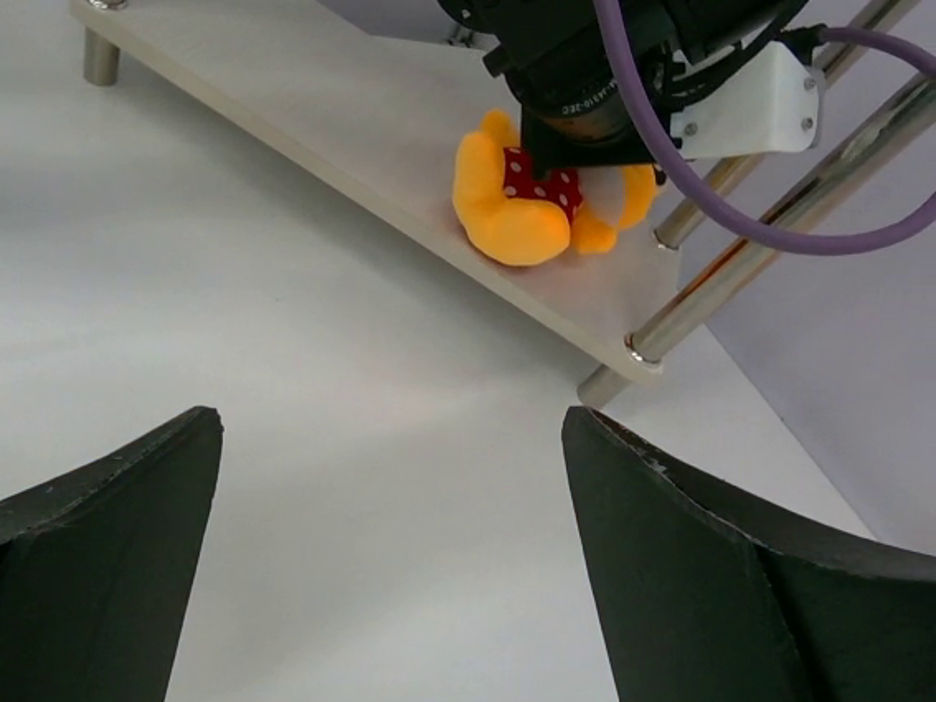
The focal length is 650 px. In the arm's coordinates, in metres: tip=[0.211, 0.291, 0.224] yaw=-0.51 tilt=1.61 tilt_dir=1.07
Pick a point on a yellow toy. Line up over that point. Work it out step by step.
Yellow toy: at (524, 220)
Spot straight below the gripper: (207, 665)
Error right in the picture ≈ 0.129 m
Error up in the picture ≈ 0.247 m
Picture right, in the arm's axes = (cos(yaw), sin(yaw)) = (cos(-0.51), sin(-0.51)) = (0.873, -0.488)
Picture up, in the arm's axes = (-sin(yaw), cos(yaw)) = (0.488, 0.873)
Move = error right × picture right + error up × picture up = 0.129 × (0.873, -0.488) + 0.247 × (0.488, 0.873) = (0.233, 0.153) m
Target = tip + move = (0.211, 0.291) + (0.233, 0.153) = (0.444, 0.444) m
Length of the move = √(0.233² + 0.153²) = 0.279 m
Lined up before the move (within 0.02 m)? 0.279 ≥ 0.02, so no
